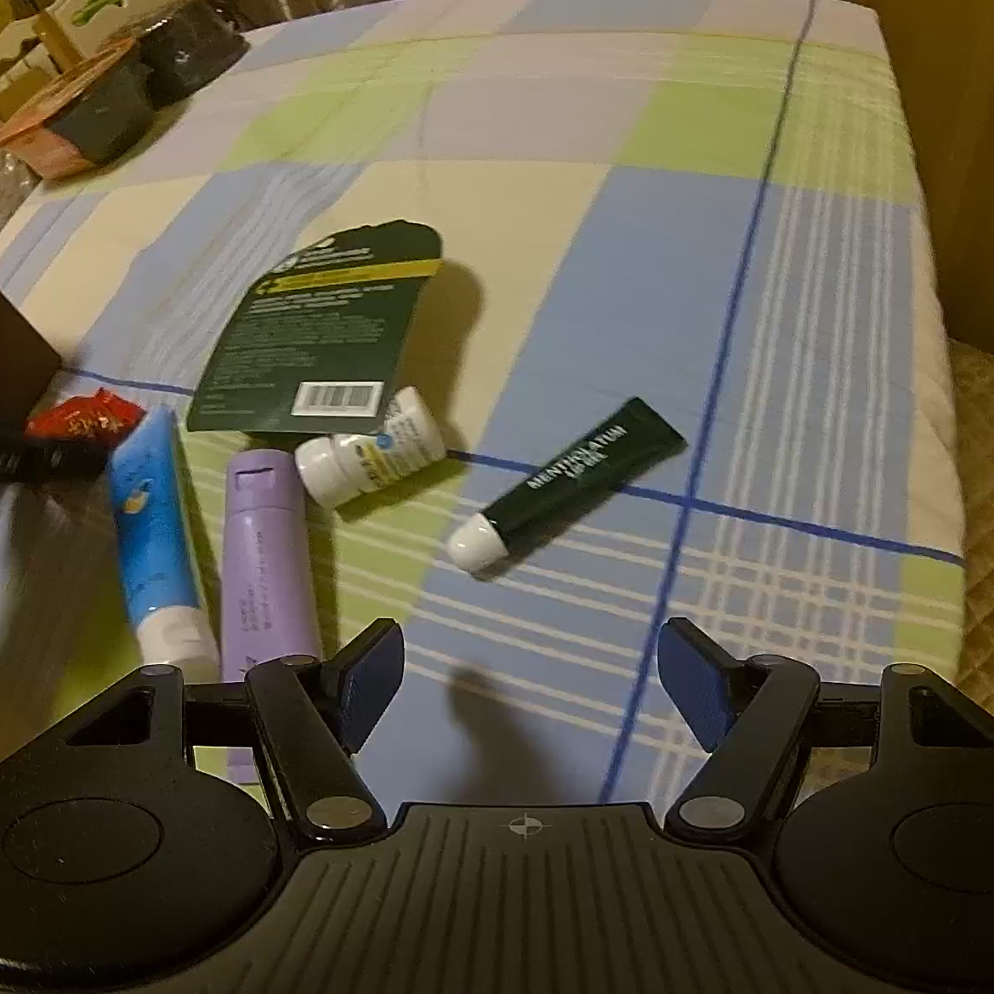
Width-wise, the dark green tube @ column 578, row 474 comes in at 2.2cm.
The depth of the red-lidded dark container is 38.6cm.
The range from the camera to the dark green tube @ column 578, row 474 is 20.8cm.
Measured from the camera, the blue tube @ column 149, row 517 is 22.4cm away.
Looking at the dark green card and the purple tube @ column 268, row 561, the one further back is the dark green card.
